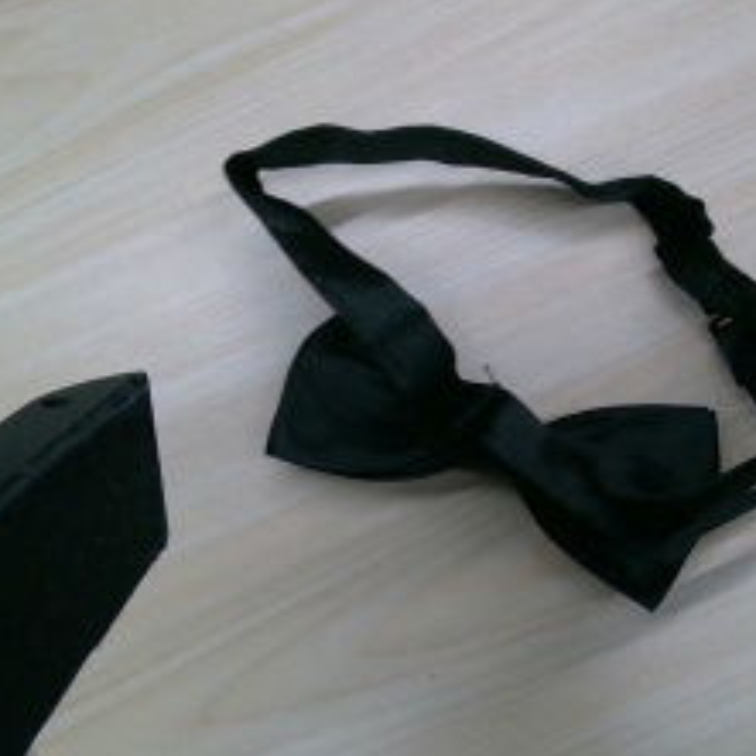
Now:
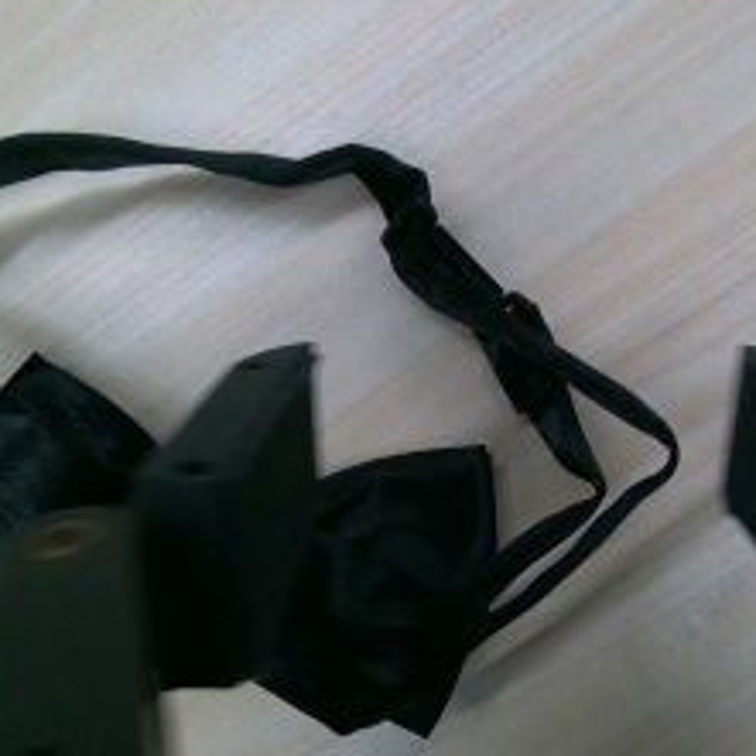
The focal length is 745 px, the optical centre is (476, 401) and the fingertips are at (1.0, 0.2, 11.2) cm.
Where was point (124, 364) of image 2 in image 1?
[436, 305]
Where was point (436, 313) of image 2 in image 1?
[686, 305]
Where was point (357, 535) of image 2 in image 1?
[616, 451]
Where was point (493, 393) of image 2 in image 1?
[718, 371]
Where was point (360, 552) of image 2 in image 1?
[619, 462]
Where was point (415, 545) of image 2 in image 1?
[658, 463]
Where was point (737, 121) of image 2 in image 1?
out of view
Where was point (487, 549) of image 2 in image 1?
[711, 472]
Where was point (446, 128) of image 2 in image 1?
[700, 183]
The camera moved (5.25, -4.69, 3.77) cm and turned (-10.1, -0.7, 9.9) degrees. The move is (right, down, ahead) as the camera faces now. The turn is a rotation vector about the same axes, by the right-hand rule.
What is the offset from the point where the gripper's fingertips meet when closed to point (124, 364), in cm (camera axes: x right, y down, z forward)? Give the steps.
Same point in image 1: (436, 305)
Lens distortion: small
With the camera's turn undone = (436, 305) rotated by (10.1, 0.7, -9.9) degrees = (416, 176)
Shift in x = 416 - 124 = 292 px
Pixels from centre = 416 - 476 = -60 px
Depth = (focal length × move right - pixels from centre × move ahead) / shift = (745 × 5.25 - (-60) × 3.77) / 292 = (3911.25 - (-226.2)) / 292 = 4137.45 / 292 = 14.2 cm
Right of the camera = (x - centre x) × depth / focal length = (124 - 476) × 14.2 / 745 = -6.7 cm
Down from the camera = (y - centre y) × depth / focal length = (364 - 401) × 14.2 / 745 = -0.7 cm
Offset = (right, down, depth) - fingertips = (-6.7, -0.7, 14.2) - (1.0, 0.2, 11.2) = (-7.7, -0.9, 3.0) cm
If I closed now, would that point be between the fingertips? no
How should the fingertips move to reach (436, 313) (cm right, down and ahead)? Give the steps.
Same point in image 1: (686, 305)
Lens distortion: small
With the camera's turn undone = (686, 305) rotated by (10.1, 0.7, -9.9) degrees = (673, 129)
Shift in x = 673 - 436 = 237 px
Pixels from centre = 673 - 476 = 197 px
Depth = (focal length × move right - pixels from centre × move ahead) / shift = (745 × 5.25 - 197 × 3.77) / 237 = (3911.25 - 742.69) / 237 = 3168.56 / 237 = 13.4 cm
Right of the camera = (x - centre x) × depth / focal length = (436 - 476) × 13.4 / 745 = -0.7 cm
Down from the camera = (y - centre y) × depth / focal length = (313 - 401) × 13.4 / 745 = -1.6 cm
Offset = (right, down, depth) - fingertips = (-0.7, -1.6, 13.4) - (1.0, 0.2, 11.2) = (-1.7, -1.8, 2.2) cm
If I closed now, would that point be between the fingertips? no
